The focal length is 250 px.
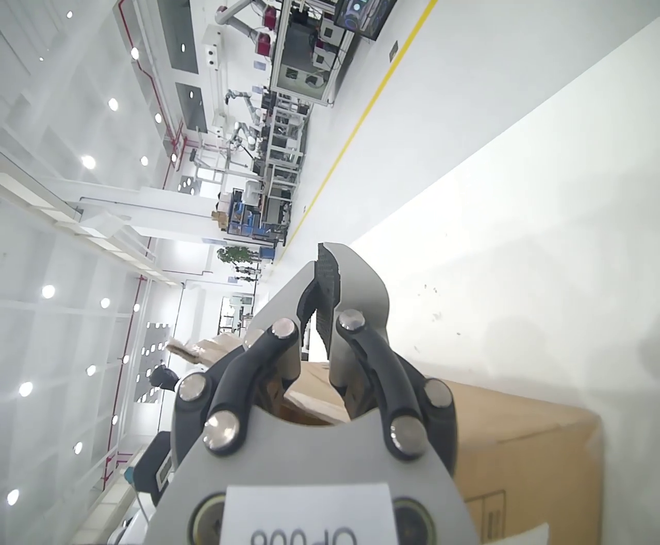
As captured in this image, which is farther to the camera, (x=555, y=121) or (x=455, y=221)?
(x=455, y=221)

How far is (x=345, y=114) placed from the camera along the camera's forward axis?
8.817ft

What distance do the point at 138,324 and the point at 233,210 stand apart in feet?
14.55

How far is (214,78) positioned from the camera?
5.16m

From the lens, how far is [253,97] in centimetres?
477.1

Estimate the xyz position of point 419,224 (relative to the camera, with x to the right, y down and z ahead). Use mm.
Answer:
(150, -59, 377)

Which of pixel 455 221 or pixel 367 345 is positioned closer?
pixel 367 345

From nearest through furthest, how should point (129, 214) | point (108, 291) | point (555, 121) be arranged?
point (555, 121)
point (129, 214)
point (108, 291)

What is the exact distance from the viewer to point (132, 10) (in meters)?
4.11

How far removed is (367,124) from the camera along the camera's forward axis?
2.08 metres

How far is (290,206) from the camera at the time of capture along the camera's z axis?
5.37m

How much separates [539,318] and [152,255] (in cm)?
816.5

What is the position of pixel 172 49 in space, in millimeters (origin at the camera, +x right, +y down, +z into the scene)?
(-3206, -4636, 4998)

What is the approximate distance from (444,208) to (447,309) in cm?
13.4

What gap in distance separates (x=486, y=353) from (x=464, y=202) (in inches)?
6.84

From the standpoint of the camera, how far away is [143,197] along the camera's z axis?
5.08 metres

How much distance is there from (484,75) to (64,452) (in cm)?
843.5

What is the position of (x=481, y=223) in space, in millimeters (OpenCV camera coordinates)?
(177, -44, 265)

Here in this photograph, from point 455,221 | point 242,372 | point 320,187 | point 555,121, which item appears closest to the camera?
point 242,372

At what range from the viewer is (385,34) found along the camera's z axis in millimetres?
1901

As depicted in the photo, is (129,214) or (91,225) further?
(129,214)

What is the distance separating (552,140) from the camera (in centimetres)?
19.8

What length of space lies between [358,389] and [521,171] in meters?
0.27
